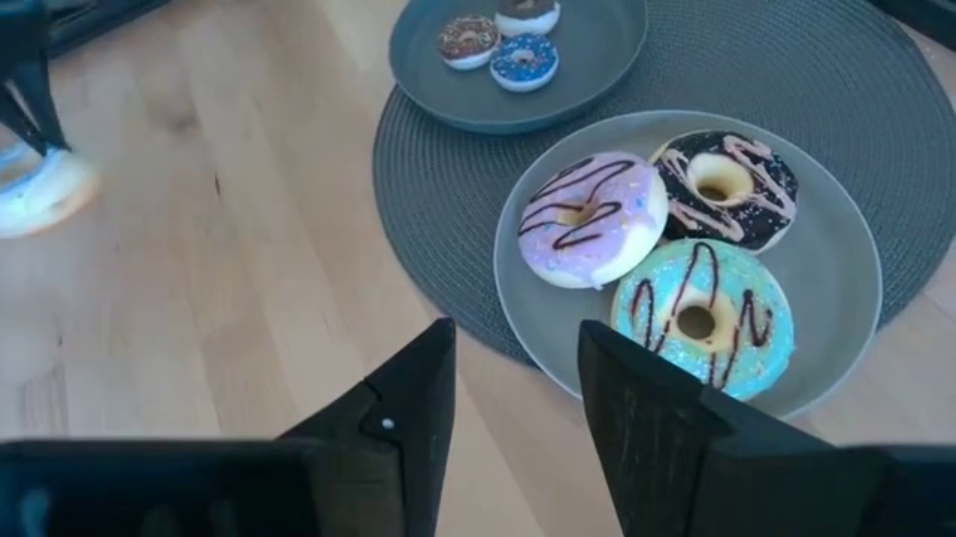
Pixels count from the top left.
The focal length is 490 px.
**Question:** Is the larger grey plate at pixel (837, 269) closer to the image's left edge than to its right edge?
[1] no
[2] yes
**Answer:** 1

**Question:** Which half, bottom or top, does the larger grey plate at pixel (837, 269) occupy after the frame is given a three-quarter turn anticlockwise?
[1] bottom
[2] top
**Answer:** 1

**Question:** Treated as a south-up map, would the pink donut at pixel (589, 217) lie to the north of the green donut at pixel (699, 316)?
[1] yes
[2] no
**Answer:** 2

